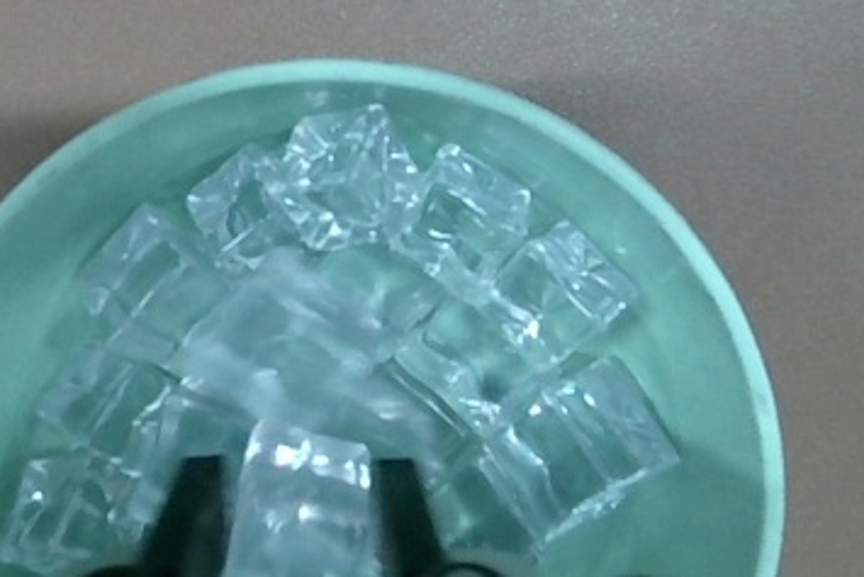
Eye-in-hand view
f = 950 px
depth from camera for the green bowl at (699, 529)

15.2 cm

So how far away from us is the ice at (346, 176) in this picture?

16.4 cm

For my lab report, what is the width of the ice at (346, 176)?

2.6 cm

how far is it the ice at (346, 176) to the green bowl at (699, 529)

8.2 cm

